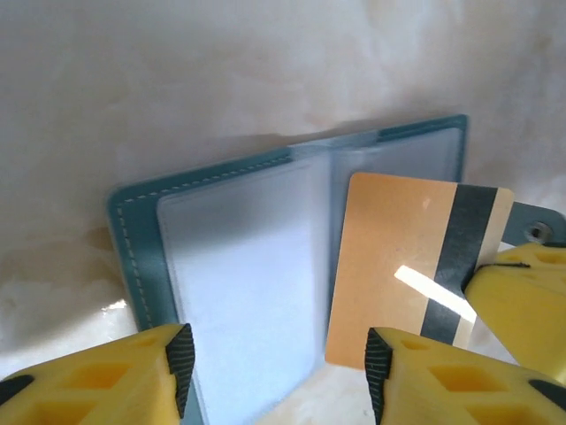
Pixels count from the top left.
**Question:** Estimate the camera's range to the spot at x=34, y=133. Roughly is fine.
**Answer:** 3 inches or so.

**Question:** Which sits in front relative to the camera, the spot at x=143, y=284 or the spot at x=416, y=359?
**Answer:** the spot at x=416, y=359

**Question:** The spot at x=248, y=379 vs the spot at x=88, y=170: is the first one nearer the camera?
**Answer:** Nope.

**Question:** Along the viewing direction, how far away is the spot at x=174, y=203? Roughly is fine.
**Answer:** It's 4 inches away.

